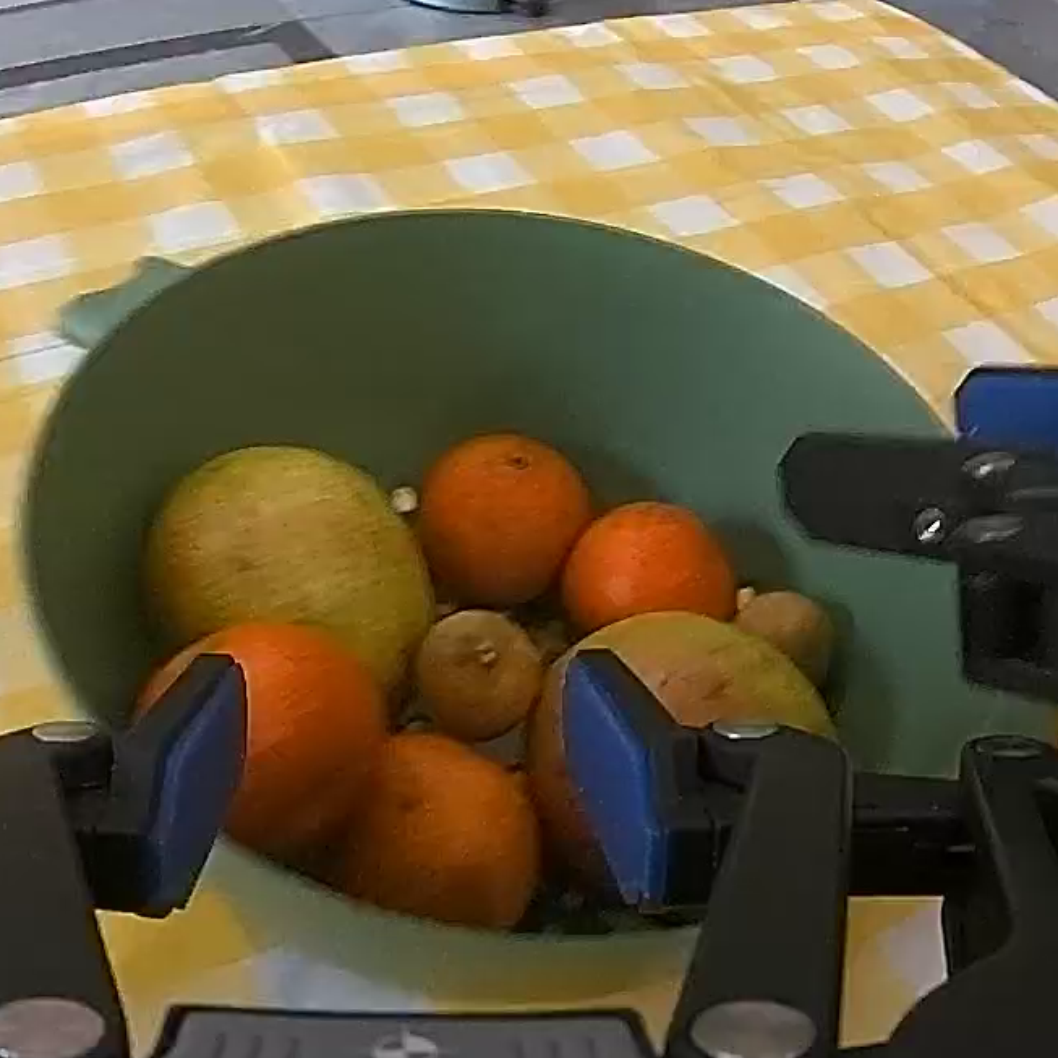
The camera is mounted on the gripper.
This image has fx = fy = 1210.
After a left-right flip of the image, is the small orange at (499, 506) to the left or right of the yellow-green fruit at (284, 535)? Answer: left
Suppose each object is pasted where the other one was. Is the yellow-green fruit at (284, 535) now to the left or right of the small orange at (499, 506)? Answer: right
